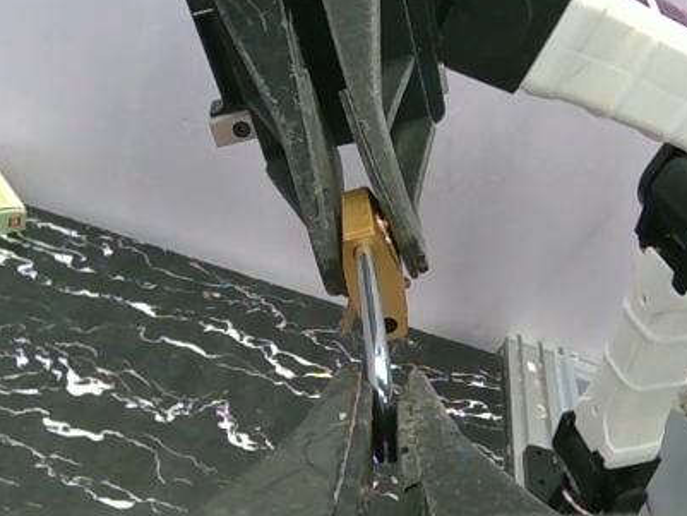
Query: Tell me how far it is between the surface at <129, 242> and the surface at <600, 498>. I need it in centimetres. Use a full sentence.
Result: In the real scene, the surface at <129, 242> and the surface at <600, 498> are separated by 57.9 cm, point to point.
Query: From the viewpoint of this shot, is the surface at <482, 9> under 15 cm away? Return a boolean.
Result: false
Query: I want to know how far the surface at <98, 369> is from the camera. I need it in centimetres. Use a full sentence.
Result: The surface at <98, 369> appears at a camera distance of 70.7 cm.
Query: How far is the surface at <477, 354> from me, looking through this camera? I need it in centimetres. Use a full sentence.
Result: Measured from the camera, the surface at <477, 354> is 90.1 cm away.
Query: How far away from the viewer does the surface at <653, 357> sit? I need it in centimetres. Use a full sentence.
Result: The surface at <653, 357> sits 52.7 cm from the camera.
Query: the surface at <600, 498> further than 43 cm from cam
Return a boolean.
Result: true
